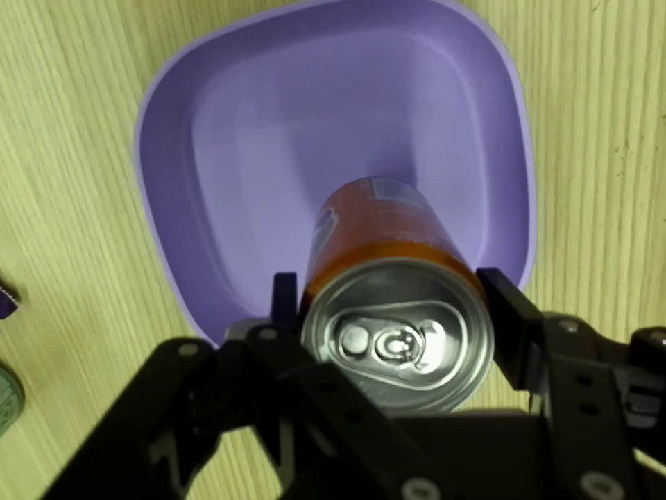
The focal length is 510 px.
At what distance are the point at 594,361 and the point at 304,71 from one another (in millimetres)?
192

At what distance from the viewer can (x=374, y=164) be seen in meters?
0.269

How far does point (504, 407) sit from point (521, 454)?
24.2cm

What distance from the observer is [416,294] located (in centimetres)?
14.7

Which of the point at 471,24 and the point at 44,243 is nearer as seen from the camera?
the point at 471,24

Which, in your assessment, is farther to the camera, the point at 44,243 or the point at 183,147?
the point at 44,243

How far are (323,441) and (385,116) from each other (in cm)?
20.3

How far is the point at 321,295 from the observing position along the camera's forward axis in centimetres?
14.7

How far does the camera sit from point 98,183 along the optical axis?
10.82 inches

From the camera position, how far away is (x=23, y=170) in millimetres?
273

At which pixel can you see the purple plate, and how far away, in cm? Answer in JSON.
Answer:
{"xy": [261, 138], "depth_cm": 26.5}

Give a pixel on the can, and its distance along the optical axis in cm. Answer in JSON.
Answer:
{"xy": [394, 342], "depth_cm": 14.9}

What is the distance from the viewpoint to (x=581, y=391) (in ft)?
0.325

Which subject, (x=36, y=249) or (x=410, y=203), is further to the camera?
(x=36, y=249)

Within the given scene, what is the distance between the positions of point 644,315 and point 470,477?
0.837 feet

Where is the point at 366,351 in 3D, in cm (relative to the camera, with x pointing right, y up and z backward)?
(1.0, -3.0, -15.0)

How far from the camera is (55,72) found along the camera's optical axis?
0.255m

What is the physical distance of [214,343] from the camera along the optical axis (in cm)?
27.1

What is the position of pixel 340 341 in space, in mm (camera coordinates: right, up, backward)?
(2, -27, -149)
